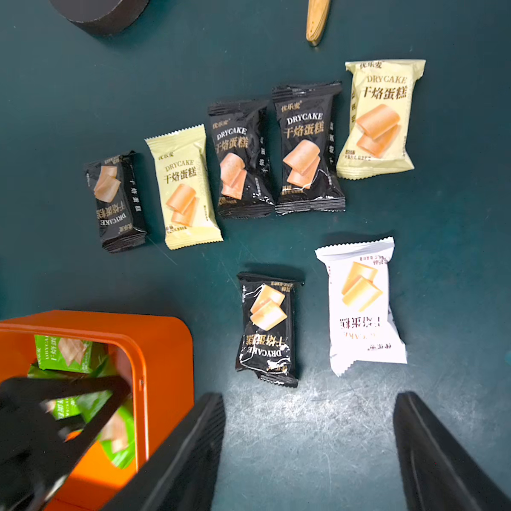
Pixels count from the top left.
Prompt: To push the orange box at pixel column 153, row 339 off the nearer of the photo's left and right edges, which side of it do I poke, left or right?
Response: right

Prompt: Between the yellow packet at pixel column 178, row 150 and the black packet at pixel column 303, row 103, which would max() with key set to pixel x return, the black packet at pixel column 303, row 103 or the yellow packet at pixel column 178, row 150?
Response: the black packet

Prompt: If a divider were set up midway between the white cookie packet at pixel column 366, row 337 and the yellow packet at pixel column 178, row 150, which compartment would the yellow packet at pixel column 178, row 150 end up in, from the camera's view: right or left?
Response: left

Prompt: If the robot collected items in top-down order as shown in the photo, which of the black packet at pixel column 303, row 103 or the white cookie packet at pixel column 366, row 337 would be collected later?
Response: the white cookie packet

